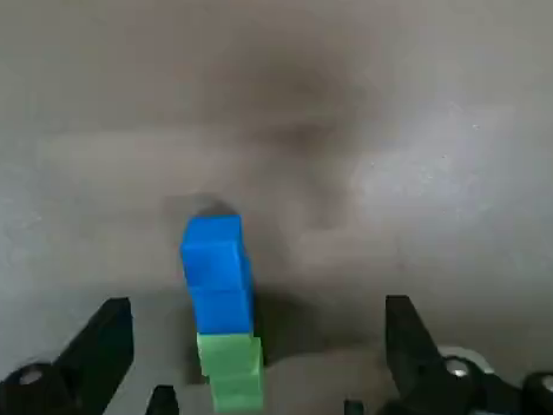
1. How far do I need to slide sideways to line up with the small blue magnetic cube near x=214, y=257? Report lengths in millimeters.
I'd say 16 millimeters to the left.
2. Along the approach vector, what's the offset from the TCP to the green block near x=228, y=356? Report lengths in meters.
Still 0.006 meters.
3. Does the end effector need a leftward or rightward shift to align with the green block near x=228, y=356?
From what I can see, left.
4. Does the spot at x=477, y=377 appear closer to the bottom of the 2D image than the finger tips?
Yes.
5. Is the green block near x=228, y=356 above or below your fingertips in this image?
In the image, the green block near x=228, y=356 is below the fingertips.
